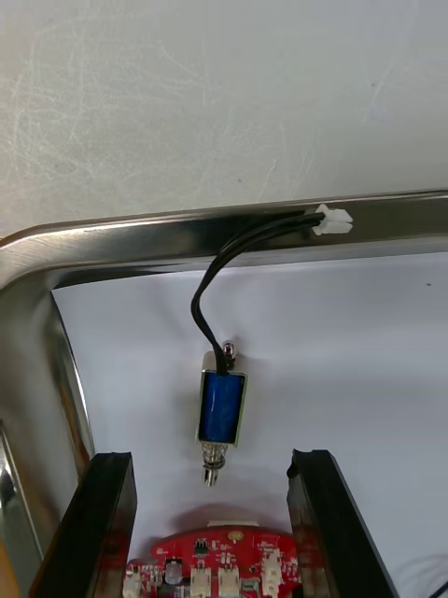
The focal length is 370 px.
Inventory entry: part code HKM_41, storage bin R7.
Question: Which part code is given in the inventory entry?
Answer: HKM_41

Question: Quick one: depth of pixel (198, 154) in cm? Answer in a sentence.
Answer: Pixel (198, 154) sits 11.7 cm from the camera.

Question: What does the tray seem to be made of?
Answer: It seems to be made of shiny metal, probably stainless steel.

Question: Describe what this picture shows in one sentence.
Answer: A small blue solenoid with black wires and a white connector lies on white paper in a shiny metal tray, with dark gripper fingers and a red circuit board at the bottom edge.

Question: What's the range from the camera to the metal tray at (140, 237) in cm? Answer in a sentence.
Answer: The depth at the metal tray at (140, 237) is 9.2 cm.

Question: For my depth test, please say which of pixel (29, 234) and pixel (303, 281) is the farther object. Answer in a sentence.
Answer: Of the two, pixel (29, 234) and pixel (303, 281), the farther is pixel (303, 281).

Question: Let me know the depth of pixel (84, 180). [cm] Answer in a sentence.
Answer: Pixel (84, 180) is at a depth of 11.8 cm.

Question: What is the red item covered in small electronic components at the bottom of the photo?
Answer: A circuit board

